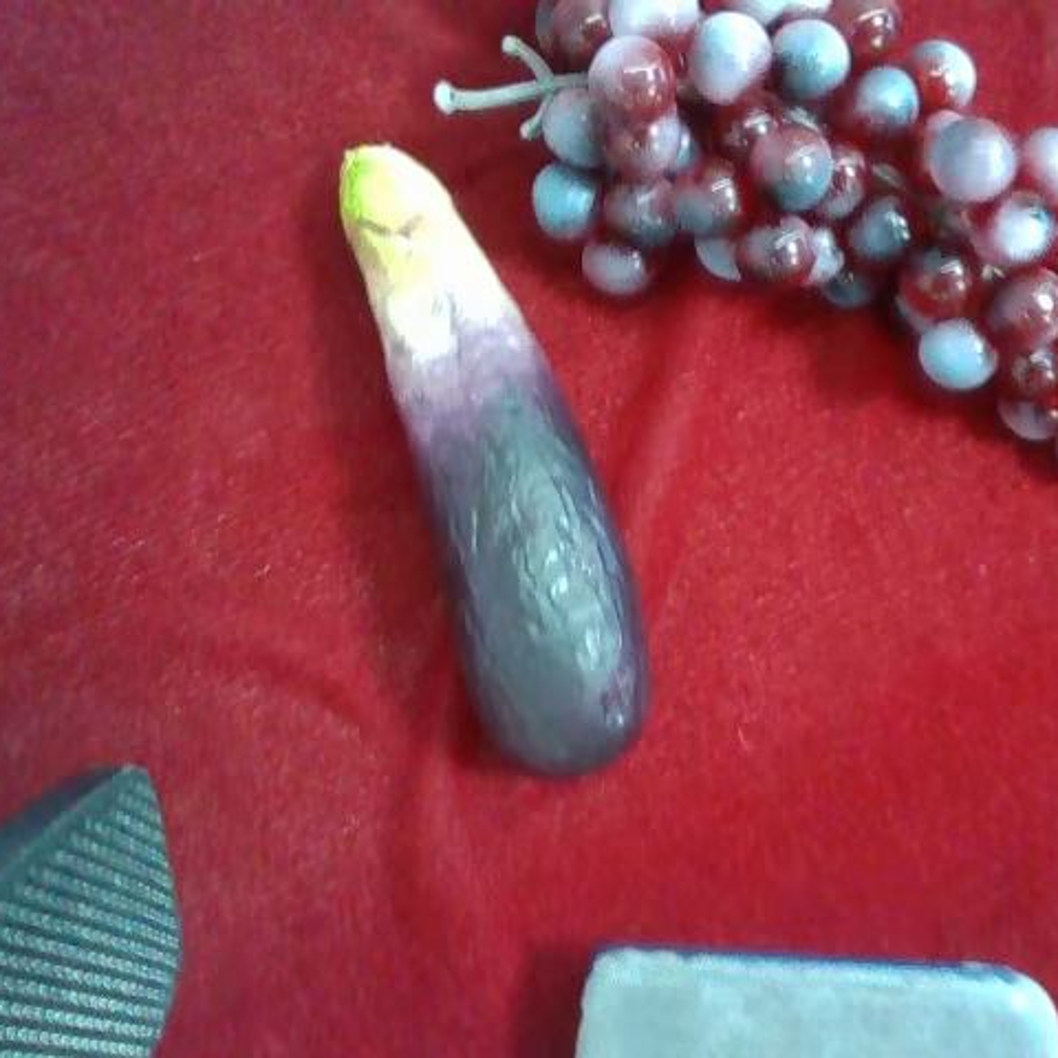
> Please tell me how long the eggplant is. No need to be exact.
It comes to about 146 mm.
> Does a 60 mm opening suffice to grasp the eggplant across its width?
yes
